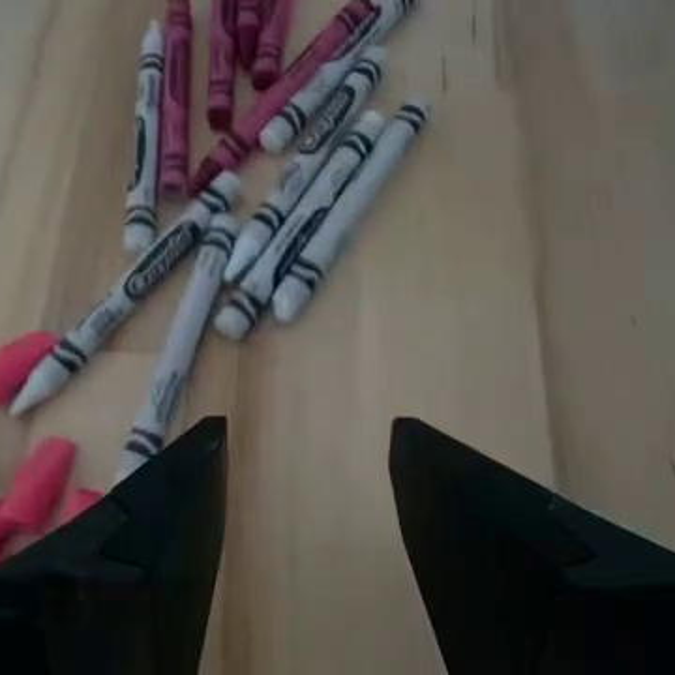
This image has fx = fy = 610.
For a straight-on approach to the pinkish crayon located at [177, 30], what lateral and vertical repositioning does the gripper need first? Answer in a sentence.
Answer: Lining the jaws up with the pinkish crayon located at [177, 30] requires a translation of 38 millimeters left and 85 millimeters up.
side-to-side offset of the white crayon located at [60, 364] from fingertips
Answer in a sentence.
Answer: In the left-right direction, the white crayon located at [60, 364] is displaced from the claw by 63 millimeters left.
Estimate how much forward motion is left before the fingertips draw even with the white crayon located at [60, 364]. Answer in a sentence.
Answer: The fingertips would draw level with the white crayon located at [60, 364] after a forward move of 54 millimeters.
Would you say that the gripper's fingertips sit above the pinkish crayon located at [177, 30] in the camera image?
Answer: No.
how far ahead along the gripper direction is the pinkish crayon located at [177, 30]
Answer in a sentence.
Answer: The pinkish crayon located at [177, 30] lies ahead of the gripper tips, along the gripper axis, by 132 millimeters.
